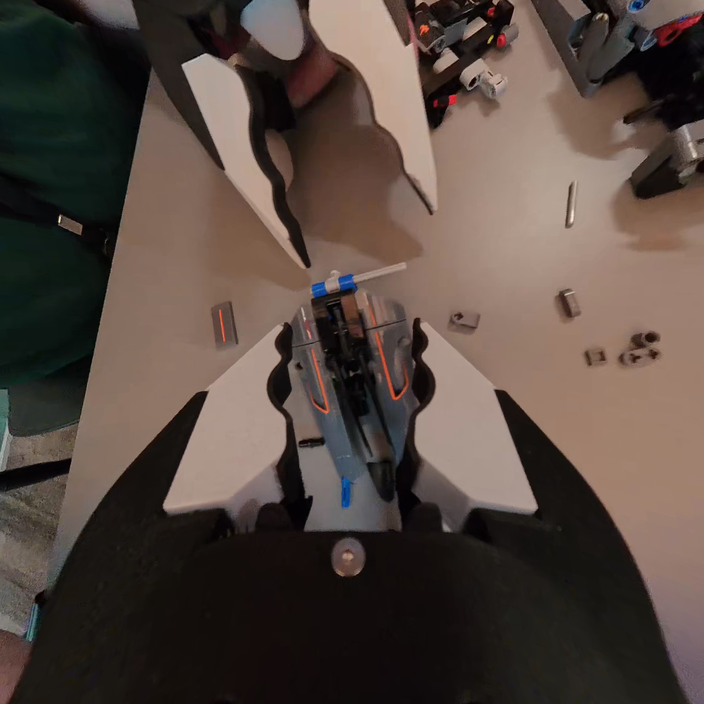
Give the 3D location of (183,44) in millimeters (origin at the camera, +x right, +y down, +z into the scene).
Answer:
(-71, -130, 125)

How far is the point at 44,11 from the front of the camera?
0.668 feet

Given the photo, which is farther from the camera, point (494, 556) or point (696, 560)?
point (696, 560)

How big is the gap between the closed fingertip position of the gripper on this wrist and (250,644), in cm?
12.6

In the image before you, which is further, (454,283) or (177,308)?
(177,308)

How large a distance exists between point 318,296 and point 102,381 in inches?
8.18

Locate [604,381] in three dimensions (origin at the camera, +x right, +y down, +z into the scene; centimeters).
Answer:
(12.9, 1.5, 15.2)

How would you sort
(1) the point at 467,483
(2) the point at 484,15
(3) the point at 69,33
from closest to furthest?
(1) the point at 467,483
(2) the point at 484,15
(3) the point at 69,33

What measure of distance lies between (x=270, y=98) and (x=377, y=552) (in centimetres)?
21.6

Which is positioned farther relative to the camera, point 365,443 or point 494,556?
point 365,443

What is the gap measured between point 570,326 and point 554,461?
0.387 feet

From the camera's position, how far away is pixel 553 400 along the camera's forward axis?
0.515ft

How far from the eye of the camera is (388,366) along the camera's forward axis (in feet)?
0.527

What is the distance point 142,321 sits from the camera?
0.237 meters

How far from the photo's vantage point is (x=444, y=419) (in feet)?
0.266

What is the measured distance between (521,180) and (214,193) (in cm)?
21.3

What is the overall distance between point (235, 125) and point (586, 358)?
209mm

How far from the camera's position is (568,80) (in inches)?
6.59

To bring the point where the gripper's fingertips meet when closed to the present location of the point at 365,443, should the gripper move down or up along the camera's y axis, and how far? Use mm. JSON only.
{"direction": "down", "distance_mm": 67}

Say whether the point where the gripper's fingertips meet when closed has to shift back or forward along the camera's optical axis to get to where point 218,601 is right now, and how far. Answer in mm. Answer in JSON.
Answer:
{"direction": "back", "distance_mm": 108}

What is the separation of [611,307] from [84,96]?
38.8cm

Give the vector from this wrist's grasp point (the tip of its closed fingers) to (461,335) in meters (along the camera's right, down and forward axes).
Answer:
(0.063, 0.005, 0.020)

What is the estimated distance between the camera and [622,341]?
15.1 centimetres

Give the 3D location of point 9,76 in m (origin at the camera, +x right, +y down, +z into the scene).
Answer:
(-0.221, -0.178, 0.190)

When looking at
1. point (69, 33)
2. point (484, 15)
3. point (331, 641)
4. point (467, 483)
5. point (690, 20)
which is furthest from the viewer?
point (69, 33)

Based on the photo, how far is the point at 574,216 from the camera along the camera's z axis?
6.31 inches

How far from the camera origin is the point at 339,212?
199 mm
